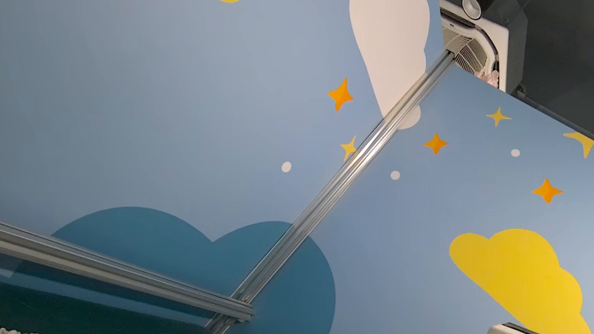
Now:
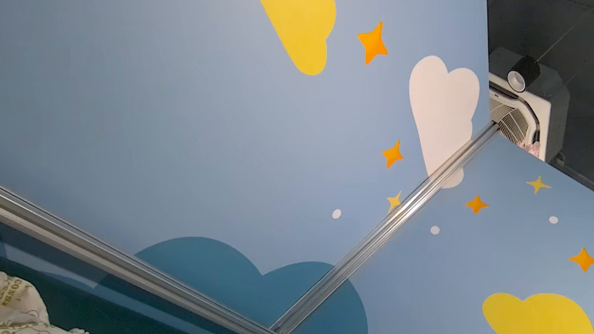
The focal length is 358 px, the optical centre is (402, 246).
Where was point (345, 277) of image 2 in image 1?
[305, 235]
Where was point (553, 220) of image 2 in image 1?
[515, 153]
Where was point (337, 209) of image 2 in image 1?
[286, 162]
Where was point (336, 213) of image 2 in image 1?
[286, 166]
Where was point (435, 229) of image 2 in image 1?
[395, 174]
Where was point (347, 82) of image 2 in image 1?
[276, 11]
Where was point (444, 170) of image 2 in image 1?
[399, 109]
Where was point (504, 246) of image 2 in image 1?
[467, 185]
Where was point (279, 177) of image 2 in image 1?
[212, 130]
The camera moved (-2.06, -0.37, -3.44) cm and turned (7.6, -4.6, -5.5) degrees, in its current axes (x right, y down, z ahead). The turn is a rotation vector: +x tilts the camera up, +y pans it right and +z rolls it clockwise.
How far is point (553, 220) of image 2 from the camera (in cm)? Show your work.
Match in image 1: (515, 153)
Lens distortion: small
With the camera's turn undone = (515, 153) rotated by (-7.6, 4.6, 5.5) degrees = (551, 213)
Shift in y = 213 - 220 = -7 px, too small to triangulate
Depth ≈ 90.5 cm
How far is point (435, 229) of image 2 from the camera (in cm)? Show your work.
Match in image 1: (395, 174)
Lens distortion: small
With the camera's turn undone = (395, 174) rotated by (-7.6, 4.6, 5.5) degrees = (428, 223)
Shift in x = 428 - 435 = -7 px, too small to triangulate
Depth ≈ 96.9 cm
